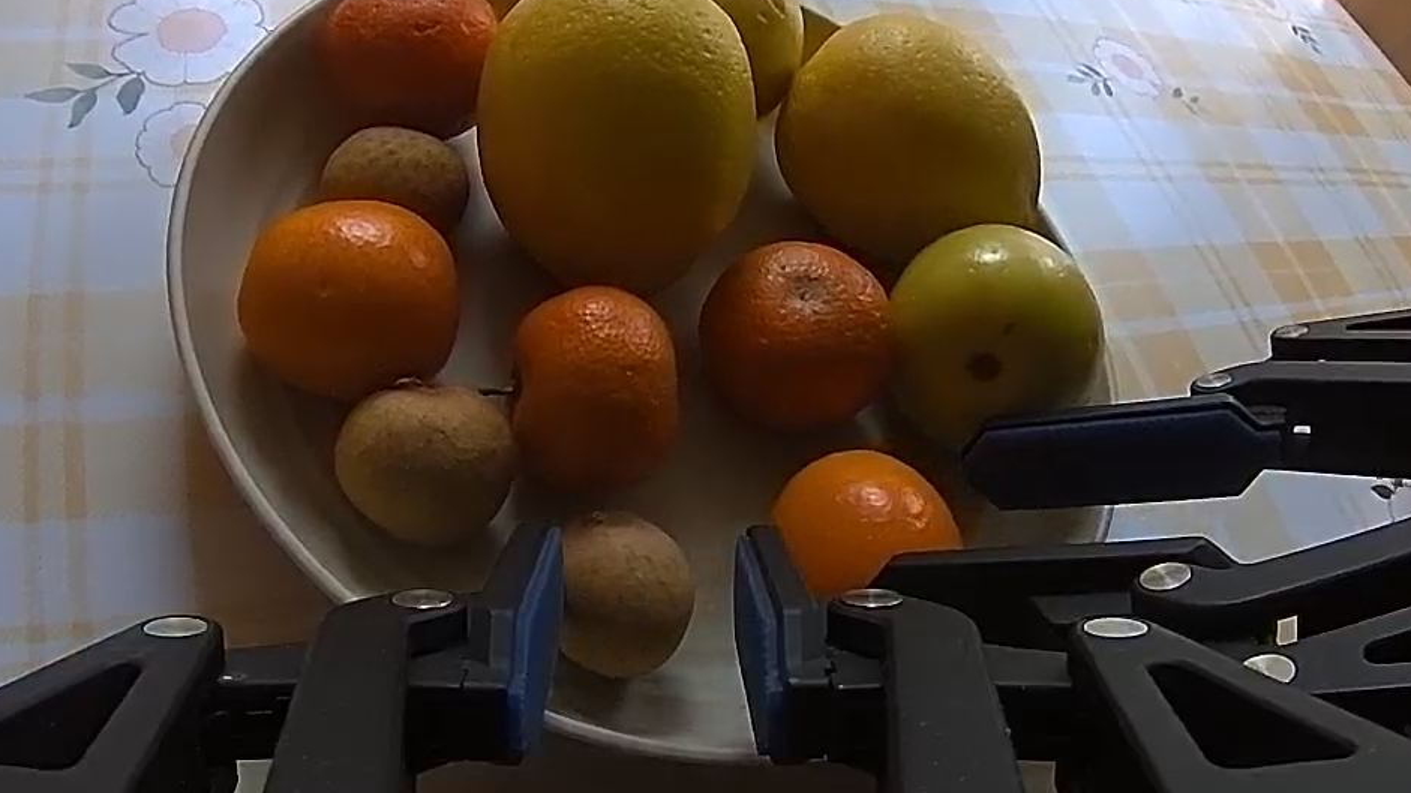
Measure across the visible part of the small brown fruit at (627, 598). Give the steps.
Actual size: about 2.6 cm
Edge pixels: (627, 676), (629, 515)
Size in pixels = sqrt((629 - 627)^2 + (676 - 515)^2) = 161 px
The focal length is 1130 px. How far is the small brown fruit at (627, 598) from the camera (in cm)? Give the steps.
Distance from the camera = focal length * actual size / size in pixels = 1130 * 2.6 / 161 = 18.2 cm
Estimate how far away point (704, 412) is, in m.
0.217
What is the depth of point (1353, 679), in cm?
9.4
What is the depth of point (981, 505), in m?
0.220
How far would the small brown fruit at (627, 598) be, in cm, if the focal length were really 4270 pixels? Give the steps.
Distance from the camera = focal length * actual size / size in pixels = 4270 * 2.6 / 161 = 69.0 cm
